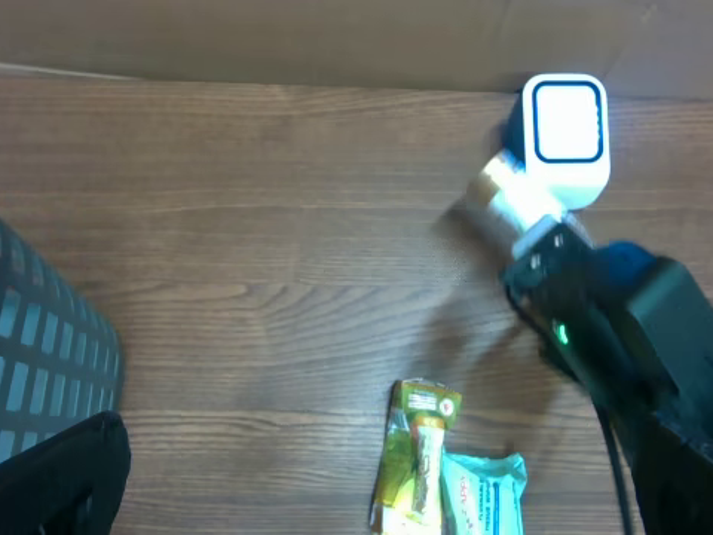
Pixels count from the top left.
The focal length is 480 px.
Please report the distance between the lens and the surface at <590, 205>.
53.3 cm.

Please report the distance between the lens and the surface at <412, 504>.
39.1 cm.

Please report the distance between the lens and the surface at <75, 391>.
35.1 cm.

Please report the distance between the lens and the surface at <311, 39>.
53.6 cm.

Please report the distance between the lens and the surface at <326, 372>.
46.2 cm.

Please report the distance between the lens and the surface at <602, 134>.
47.9 cm.

